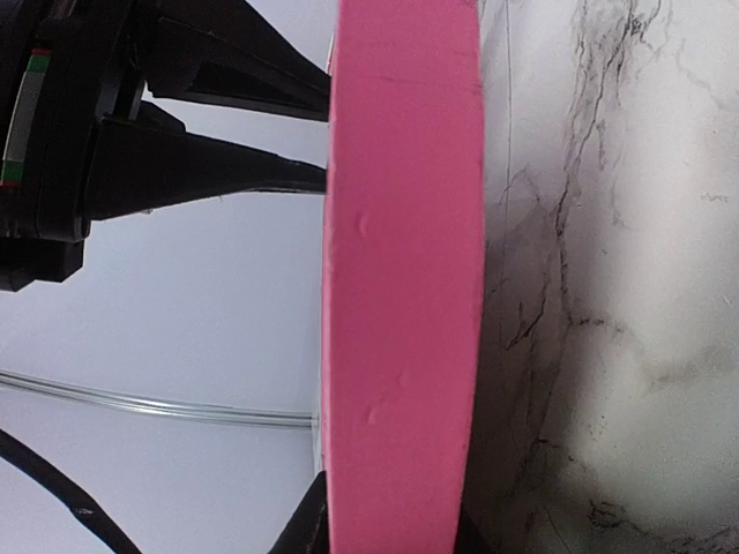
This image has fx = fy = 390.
Estimate how far from the lens the spot at [357, 121] is. I need it in centimetres. Number only.
5.0
What distance separates the spot at [543, 227] from the camera, in centimetres? Number only.
12.6
Not the pixel distance, the real one: how far is the spot at [318, 54] from the spot at [357, 121], in centimetres? Number only.
58.4
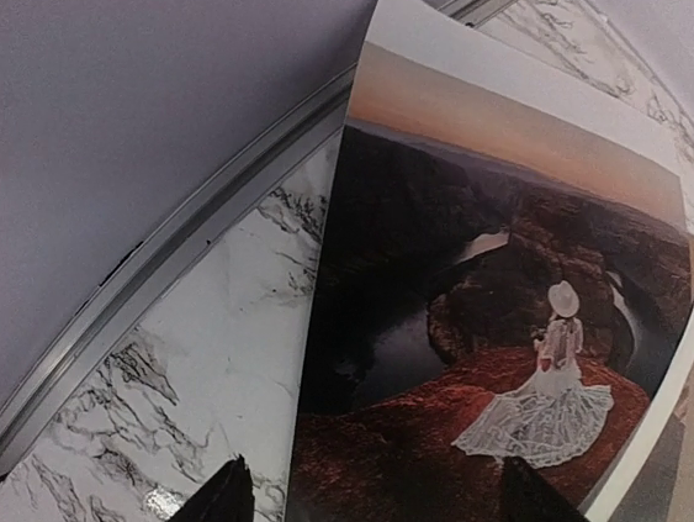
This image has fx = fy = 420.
Estimate how far from the lens the spot at [508, 244] is. I need it in centimetres. Number only.
23.5
What distance separates the spot at [657, 362] from the camera, in centimetres? Number only.
24.1
Not the pixel distance, the real one: how far is the spot at [508, 244] from the spot at [53, 99], in centimetres? Number only.
23.4
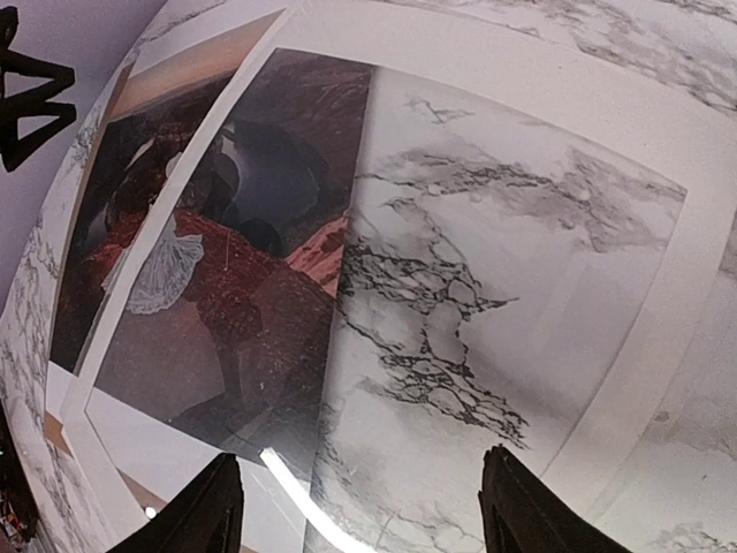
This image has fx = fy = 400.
Estimate how far from the lens the spot at [116, 332] is. I need it in centimetres. Number only.
24.5
What distance separates the spot at [234, 486] from the camera, in centimetres? Number only.
8.7
Not the pixel distance, the real one: how far is the spot at [116, 332] from the spot at [401, 66], in centimetres? Number only.
25.4
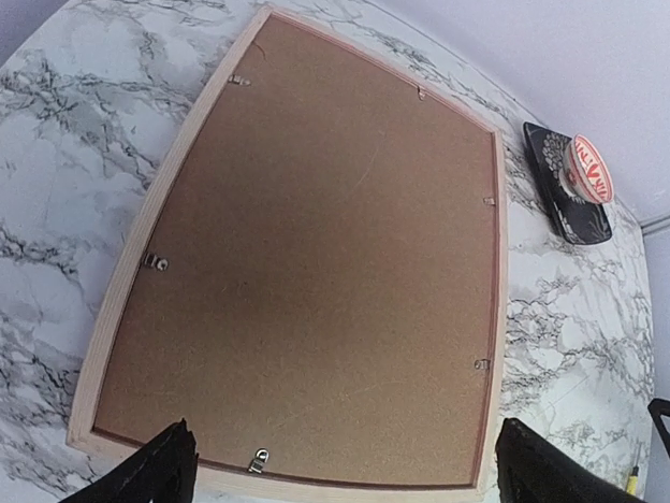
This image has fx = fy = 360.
Estimate how far from the lens the spot at [598, 354] is. I need it in centimetres. Number only.
42.2
What distance separates the spot at [532, 329] from the camera, in centimetres? Number only.
36.6
Not the pixel distance, the real one: how far is the spot at [561, 412] from the spot at [264, 52], in centimetres? Number only.
52.1
